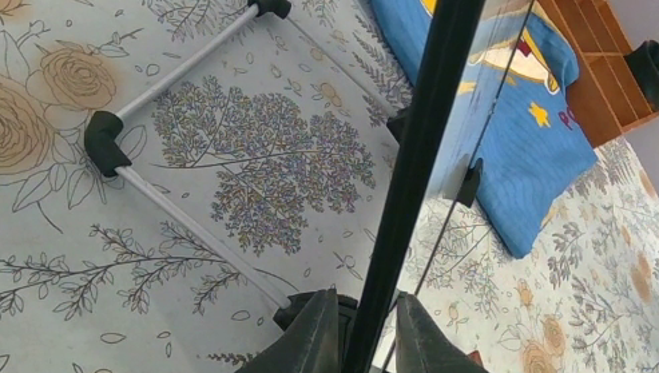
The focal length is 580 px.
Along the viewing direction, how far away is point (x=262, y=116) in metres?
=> Approximately 0.290 meters.
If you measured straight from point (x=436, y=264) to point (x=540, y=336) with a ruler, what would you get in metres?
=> Approximately 0.108 meters.
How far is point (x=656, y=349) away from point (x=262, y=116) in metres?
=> Approximately 0.444 meters.
